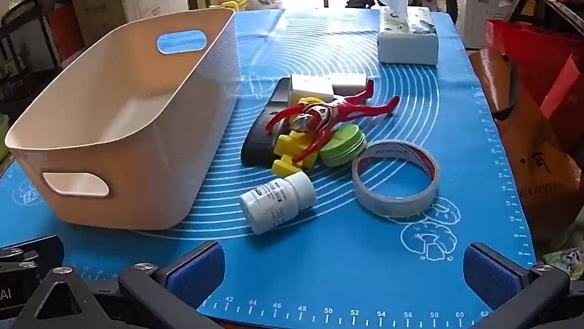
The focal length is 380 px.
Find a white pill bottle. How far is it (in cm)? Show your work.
Location: (279, 202)
Opposite edges: (245, 216), (313, 187)
Apparent span = sqrt((313 - 245)^2 + (216 - 187)^2) = 74 px
True span ≈ 6.3 cm
Depth = focal length * true span / apparent span = 380 * 6.3 / 74 = 32.4 cm
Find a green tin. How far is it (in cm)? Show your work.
Location: (346, 142)
Opposite edges: (323, 164), (360, 130)
Apparent span = sqrt((360 - 323)^2 + (164 - 130)^2) = 50 px
True span ≈ 4.8 cm
Depth = focal length * true span / apparent span = 380 * 4.8 / 50 = 36.5 cm
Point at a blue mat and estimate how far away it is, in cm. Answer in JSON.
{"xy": [342, 268], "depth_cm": 29.0}
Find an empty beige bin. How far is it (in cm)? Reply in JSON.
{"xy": [121, 123], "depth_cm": 45.4}
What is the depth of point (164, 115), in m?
0.262
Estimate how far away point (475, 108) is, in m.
0.456
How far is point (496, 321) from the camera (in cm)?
6.8
